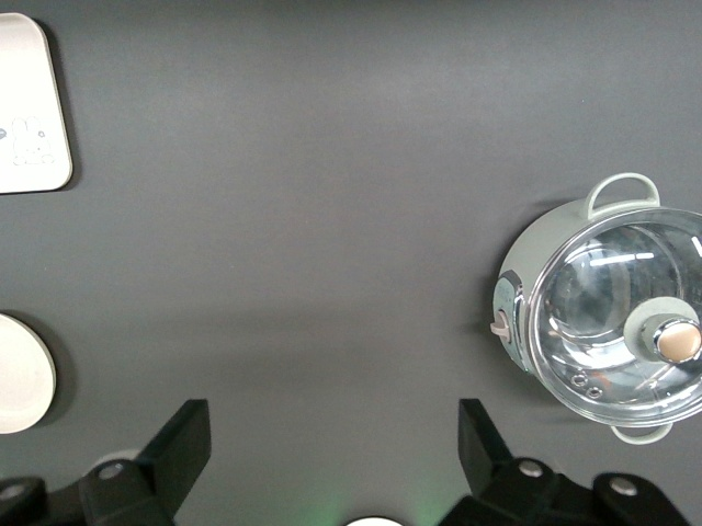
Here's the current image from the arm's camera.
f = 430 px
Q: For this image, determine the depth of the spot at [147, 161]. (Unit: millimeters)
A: 576
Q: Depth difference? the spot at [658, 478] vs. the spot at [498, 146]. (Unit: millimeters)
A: 82
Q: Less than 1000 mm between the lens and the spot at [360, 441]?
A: yes
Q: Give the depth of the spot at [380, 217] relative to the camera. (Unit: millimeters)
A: 572
